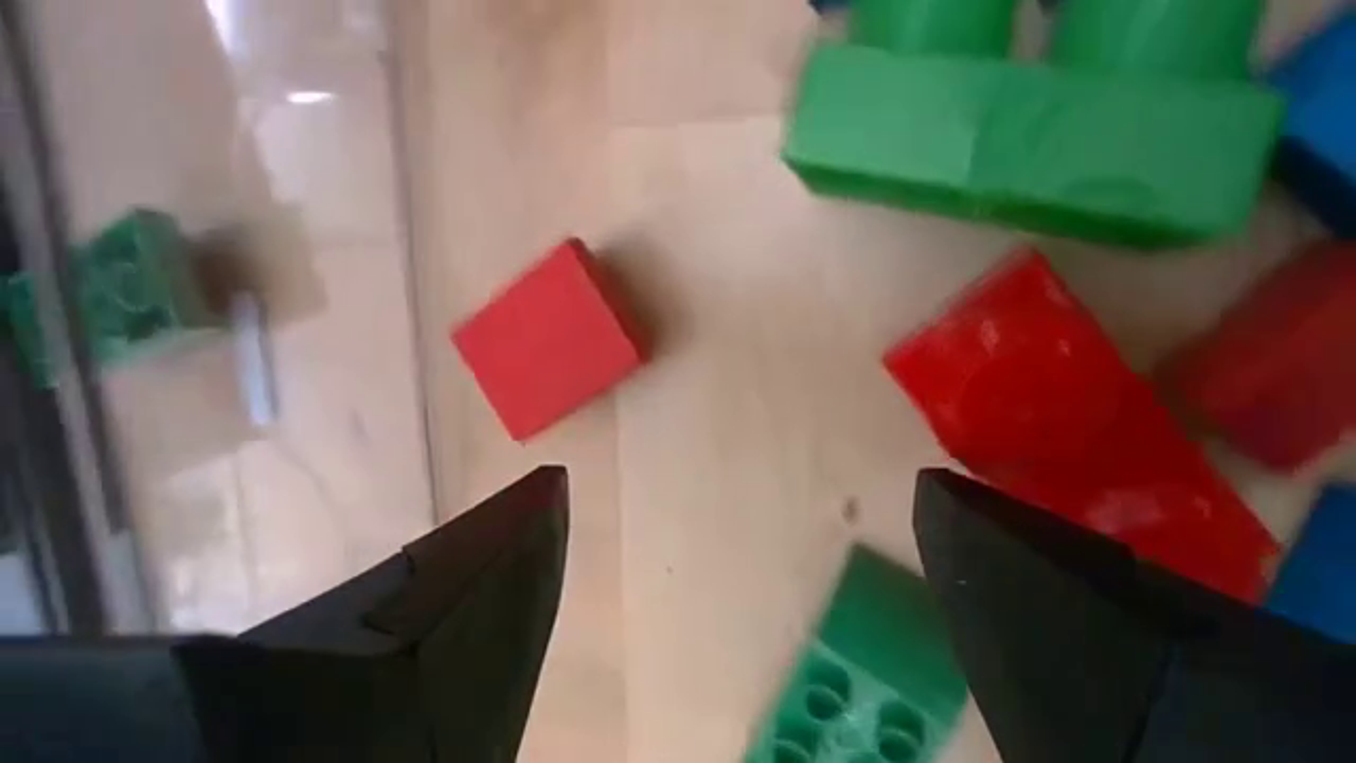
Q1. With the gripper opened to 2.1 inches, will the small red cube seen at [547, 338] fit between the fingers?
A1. yep

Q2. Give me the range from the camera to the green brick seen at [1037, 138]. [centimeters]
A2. 9.6

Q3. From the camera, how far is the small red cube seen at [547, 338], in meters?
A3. 0.143

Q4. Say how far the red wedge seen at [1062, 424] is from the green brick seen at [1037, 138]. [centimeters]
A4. 4.4

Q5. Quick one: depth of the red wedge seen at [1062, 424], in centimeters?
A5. 10.8

